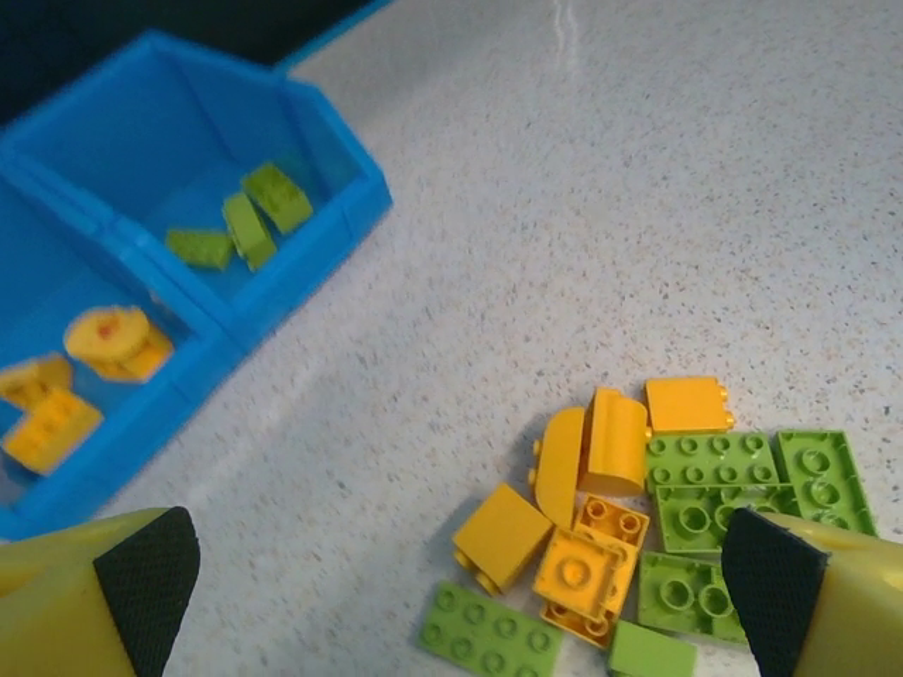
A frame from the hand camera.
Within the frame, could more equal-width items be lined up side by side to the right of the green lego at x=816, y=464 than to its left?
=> no
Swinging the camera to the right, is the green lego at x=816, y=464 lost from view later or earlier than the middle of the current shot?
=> later
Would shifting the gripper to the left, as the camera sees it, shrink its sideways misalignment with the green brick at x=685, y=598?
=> no
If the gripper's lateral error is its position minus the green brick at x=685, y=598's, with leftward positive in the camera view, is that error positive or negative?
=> positive
